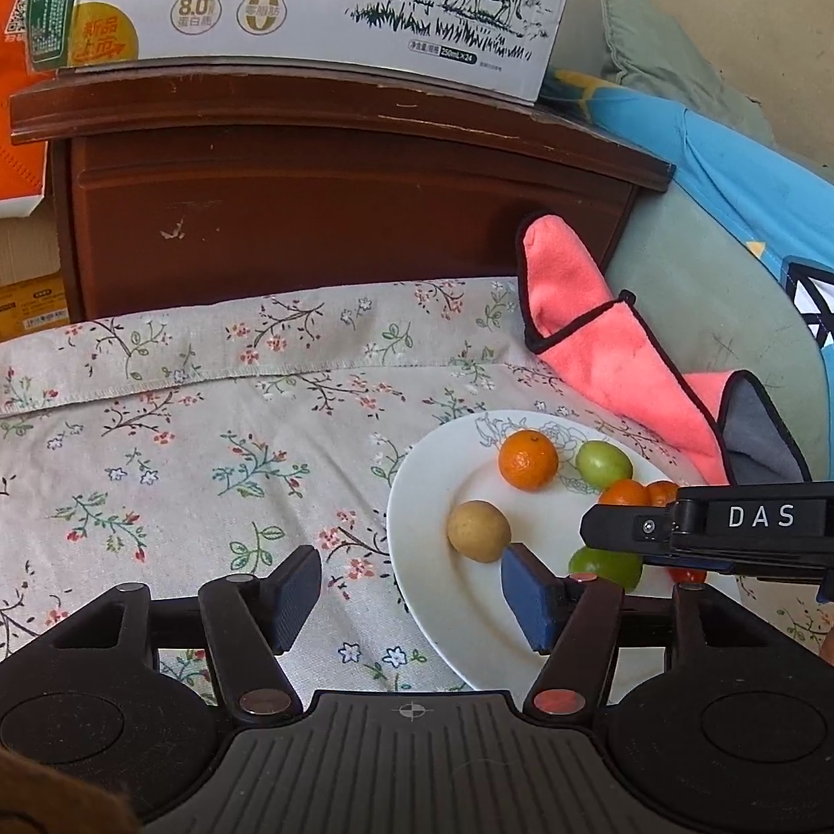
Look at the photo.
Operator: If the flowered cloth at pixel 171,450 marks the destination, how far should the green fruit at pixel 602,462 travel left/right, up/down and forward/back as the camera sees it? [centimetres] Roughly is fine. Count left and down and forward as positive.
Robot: [23, -1, -3]
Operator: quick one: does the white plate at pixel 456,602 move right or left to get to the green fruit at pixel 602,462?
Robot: right
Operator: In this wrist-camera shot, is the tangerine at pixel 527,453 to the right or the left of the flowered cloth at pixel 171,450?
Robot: right
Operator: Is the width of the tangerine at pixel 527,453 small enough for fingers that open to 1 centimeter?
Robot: No.
